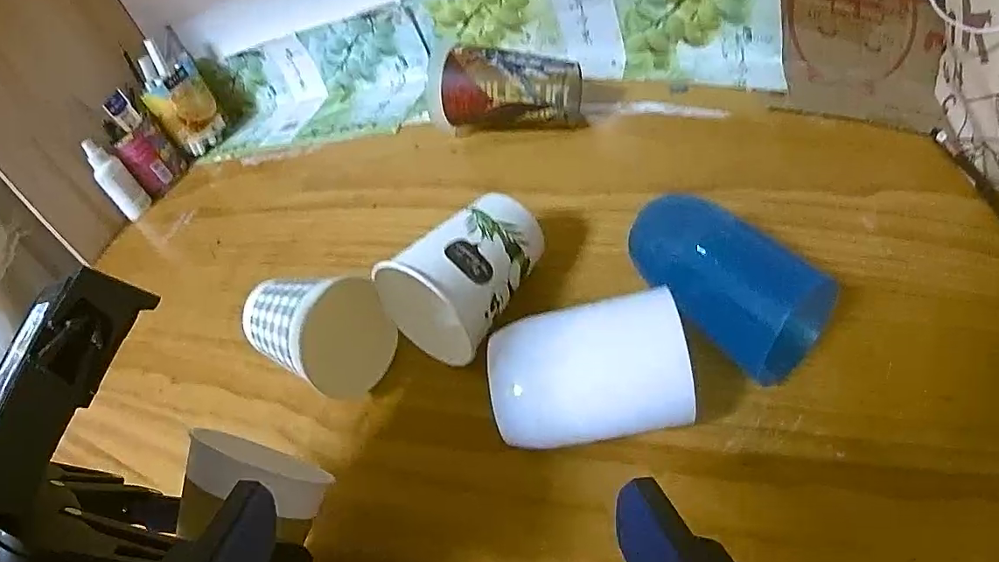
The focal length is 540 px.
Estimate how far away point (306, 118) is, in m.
0.592
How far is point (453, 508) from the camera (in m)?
0.259
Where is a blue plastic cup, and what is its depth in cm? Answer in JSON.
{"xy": [734, 285], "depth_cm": 21.2}
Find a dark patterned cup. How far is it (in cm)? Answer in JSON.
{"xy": [506, 88], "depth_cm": 37.9}
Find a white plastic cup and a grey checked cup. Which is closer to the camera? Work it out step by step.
White plastic cup: at (594, 368), depth: about 22.0 cm
Grey checked cup: at (318, 333), depth: about 28.2 cm
Comparison: 22.0 < 28.2
Closer: white plastic cup
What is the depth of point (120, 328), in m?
0.139
